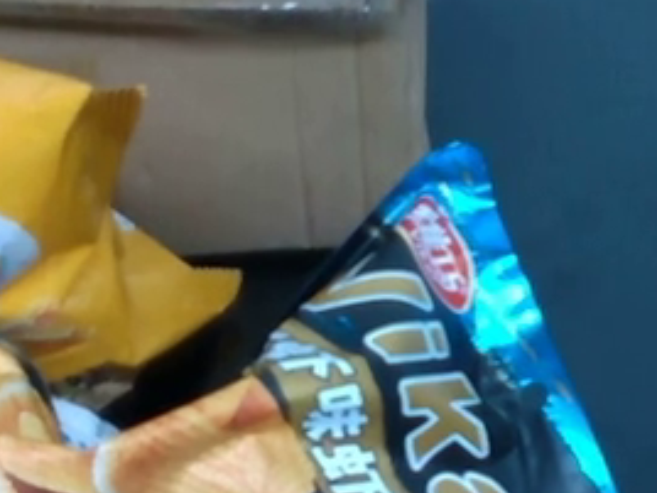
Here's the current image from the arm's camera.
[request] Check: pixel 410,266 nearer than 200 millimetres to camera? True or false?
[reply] False
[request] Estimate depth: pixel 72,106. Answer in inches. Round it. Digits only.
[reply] 14
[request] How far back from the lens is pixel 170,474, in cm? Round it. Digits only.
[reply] 34
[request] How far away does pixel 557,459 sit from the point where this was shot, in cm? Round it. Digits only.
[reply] 39
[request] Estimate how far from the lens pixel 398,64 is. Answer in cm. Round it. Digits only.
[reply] 45
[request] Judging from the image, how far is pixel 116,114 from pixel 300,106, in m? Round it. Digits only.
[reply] 0.11
